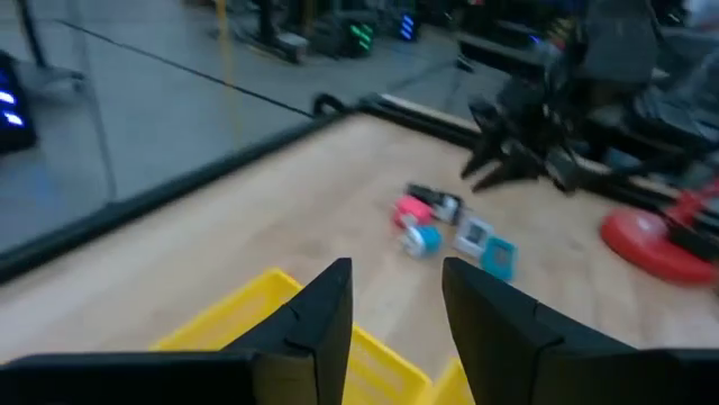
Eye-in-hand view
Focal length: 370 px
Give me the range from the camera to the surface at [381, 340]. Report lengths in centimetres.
Estimated at 32.9 centimetres.

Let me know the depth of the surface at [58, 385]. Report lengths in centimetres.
That's 3.6 centimetres.

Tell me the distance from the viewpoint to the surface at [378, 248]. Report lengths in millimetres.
The depth is 436 millimetres.

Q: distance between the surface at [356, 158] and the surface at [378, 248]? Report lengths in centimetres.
Roughly 22.9 centimetres.

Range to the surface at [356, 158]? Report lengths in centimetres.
I'd say 62.2 centimetres.

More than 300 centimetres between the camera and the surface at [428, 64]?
Yes

